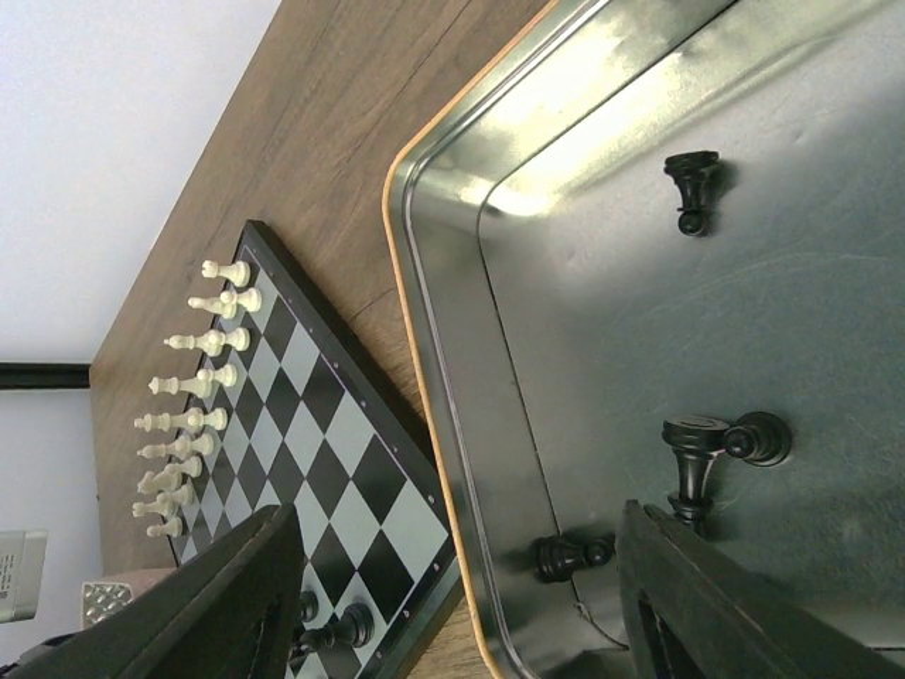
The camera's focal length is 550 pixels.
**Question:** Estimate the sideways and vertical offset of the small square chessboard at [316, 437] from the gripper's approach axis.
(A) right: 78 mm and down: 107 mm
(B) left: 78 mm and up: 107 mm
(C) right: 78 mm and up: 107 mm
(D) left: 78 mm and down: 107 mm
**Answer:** D

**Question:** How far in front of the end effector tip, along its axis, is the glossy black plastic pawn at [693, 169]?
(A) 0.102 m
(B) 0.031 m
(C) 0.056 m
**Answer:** A

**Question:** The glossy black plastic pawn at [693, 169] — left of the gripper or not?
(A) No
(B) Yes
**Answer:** A

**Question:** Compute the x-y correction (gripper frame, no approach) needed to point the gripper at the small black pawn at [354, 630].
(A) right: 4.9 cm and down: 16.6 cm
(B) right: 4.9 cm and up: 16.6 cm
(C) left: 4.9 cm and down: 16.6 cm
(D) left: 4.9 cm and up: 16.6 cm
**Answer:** C

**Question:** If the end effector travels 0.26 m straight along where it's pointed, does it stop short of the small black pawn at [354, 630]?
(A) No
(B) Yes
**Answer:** A

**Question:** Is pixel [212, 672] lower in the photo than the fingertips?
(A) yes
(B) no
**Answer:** A

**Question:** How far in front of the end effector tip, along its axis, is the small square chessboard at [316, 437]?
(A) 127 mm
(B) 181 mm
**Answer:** B

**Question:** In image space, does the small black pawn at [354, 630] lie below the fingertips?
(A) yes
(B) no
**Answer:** A

